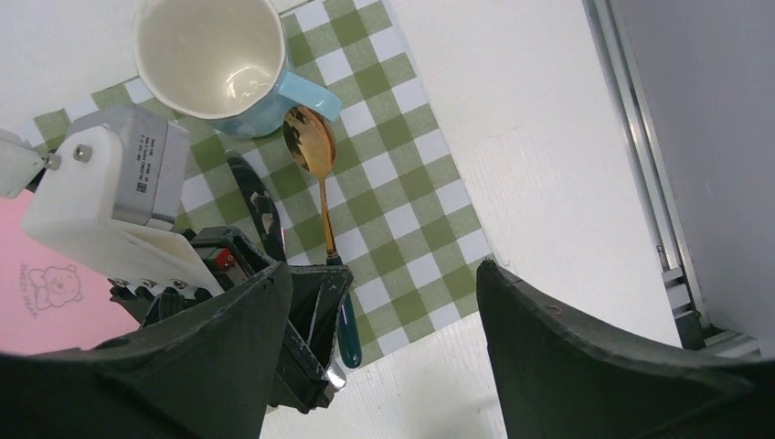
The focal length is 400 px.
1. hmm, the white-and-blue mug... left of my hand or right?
left
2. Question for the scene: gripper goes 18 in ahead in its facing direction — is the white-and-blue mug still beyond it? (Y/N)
N
